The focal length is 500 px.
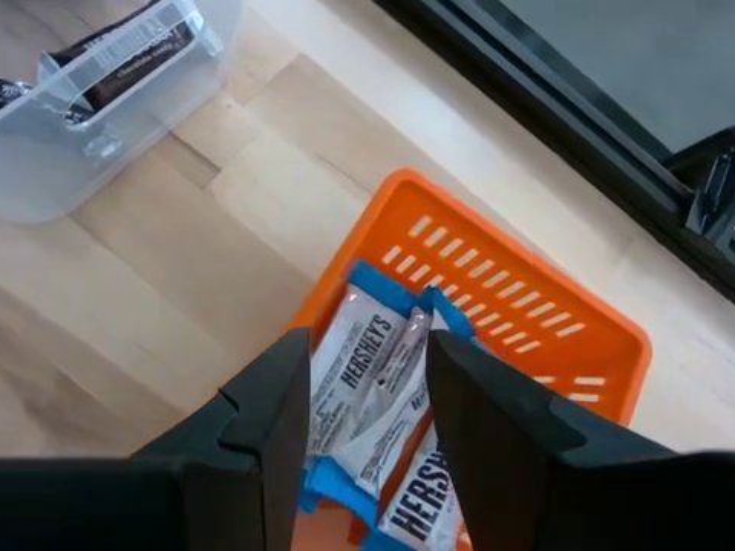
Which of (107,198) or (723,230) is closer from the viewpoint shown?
(107,198)

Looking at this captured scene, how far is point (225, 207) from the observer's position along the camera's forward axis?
0.683ft

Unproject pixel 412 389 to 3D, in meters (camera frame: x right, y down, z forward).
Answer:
(0.017, 0.043, 0.191)

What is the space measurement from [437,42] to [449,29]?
0.45 inches

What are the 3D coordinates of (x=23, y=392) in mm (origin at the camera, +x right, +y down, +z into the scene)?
(-123, 42, 169)

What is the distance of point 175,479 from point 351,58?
24.5cm

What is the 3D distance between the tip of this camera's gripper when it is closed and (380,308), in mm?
93

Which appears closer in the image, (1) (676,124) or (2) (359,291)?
(2) (359,291)

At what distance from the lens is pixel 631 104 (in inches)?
56.44

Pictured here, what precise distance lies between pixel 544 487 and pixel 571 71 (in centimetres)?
155.7

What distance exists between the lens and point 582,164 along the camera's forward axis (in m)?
0.263

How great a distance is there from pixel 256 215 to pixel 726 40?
1.960 meters

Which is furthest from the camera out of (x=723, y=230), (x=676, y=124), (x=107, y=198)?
(x=676, y=124)

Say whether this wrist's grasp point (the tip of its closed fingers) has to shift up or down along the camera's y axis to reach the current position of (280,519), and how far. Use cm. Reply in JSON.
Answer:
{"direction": "down", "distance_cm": 1.7}

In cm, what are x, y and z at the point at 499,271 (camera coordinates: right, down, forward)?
(4.8, -0.1, 18.7)

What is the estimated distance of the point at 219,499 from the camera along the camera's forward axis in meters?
0.040

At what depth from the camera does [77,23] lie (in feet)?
0.680

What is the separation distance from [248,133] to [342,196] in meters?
0.050

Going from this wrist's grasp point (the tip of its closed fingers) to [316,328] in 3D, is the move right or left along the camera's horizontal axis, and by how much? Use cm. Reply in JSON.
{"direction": "left", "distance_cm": 2.3}

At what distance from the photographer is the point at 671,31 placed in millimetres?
1563

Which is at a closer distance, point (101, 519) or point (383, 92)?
point (101, 519)

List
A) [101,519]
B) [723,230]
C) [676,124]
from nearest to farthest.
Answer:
[101,519] < [723,230] < [676,124]

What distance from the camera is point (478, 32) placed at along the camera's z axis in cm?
25.2

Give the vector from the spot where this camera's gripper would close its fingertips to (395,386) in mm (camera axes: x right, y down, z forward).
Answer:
(7, 23, 79)

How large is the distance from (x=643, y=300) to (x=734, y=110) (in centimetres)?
166.8

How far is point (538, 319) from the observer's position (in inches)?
7.81

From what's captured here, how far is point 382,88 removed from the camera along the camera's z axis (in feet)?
0.809
